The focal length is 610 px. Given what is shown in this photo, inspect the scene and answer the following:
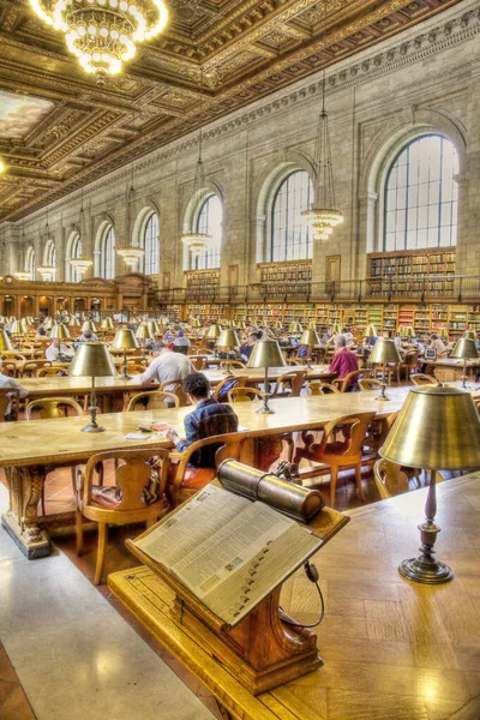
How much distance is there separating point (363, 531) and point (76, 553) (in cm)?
223

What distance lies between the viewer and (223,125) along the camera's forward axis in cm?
2245

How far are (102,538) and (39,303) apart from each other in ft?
80.5

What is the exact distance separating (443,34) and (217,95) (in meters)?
6.41

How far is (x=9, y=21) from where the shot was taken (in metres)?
13.2

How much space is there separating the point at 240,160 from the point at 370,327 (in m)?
11.5

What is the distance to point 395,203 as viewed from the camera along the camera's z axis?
57.5 feet

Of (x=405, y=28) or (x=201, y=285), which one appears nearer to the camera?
(x=405, y=28)

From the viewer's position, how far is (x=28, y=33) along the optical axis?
13.8 meters

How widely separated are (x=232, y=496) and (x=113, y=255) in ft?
104

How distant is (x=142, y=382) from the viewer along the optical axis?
22.8 feet

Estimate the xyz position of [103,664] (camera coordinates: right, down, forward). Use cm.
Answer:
(-59, 131, 264)

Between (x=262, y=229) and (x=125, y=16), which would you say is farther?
(x=262, y=229)

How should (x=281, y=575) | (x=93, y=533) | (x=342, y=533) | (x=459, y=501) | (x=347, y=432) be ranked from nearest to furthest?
(x=281, y=575) → (x=342, y=533) → (x=459, y=501) → (x=93, y=533) → (x=347, y=432)

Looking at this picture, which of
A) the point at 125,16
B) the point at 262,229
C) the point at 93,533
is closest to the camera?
the point at 93,533

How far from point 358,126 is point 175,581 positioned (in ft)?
59.4

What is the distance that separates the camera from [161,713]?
2.34m

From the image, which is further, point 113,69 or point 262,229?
point 262,229

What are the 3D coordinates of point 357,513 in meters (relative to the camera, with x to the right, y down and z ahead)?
(0.46, 0.60, 2.41)

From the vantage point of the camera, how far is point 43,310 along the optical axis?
2702 centimetres

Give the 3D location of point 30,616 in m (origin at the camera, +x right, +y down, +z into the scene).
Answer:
(-1.04, 1.27, 3.03)

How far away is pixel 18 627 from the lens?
9.61 feet

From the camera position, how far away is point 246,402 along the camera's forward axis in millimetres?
5691
